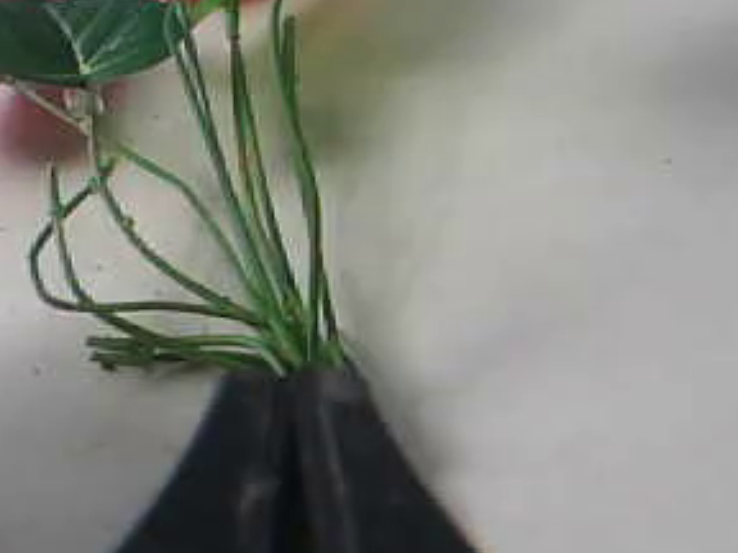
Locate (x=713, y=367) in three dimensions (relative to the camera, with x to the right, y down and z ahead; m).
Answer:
(0.086, 0.022, 0.328)

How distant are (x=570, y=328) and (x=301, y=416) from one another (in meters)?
0.245

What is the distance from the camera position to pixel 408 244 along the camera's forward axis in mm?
376

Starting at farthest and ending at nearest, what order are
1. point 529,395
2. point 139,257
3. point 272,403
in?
point 139,257 → point 529,395 → point 272,403

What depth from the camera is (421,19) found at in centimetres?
45.5

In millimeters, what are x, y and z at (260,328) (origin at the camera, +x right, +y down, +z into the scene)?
(-30, 15, 355)

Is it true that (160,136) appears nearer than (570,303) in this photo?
No

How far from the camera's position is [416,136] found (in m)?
0.410

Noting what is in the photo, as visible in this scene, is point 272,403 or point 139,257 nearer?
point 272,403

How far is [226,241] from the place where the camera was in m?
0.389

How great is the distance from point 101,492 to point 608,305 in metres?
0.142

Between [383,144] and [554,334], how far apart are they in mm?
99

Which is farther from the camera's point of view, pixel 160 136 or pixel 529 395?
pixel 160 136

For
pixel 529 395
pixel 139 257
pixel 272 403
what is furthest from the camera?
pixel 139 257

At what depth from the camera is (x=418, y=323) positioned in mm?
353

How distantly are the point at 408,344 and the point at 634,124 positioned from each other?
108 millimetres

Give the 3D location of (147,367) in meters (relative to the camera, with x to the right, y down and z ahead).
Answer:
(-0.062, 0.025, 0.358)

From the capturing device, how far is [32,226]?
41.2cm

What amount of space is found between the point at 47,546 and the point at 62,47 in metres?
0.157

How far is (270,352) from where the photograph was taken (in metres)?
0.349

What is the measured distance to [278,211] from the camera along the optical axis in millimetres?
397

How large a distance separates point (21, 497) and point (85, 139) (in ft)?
0.487

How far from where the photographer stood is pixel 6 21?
38.5cm
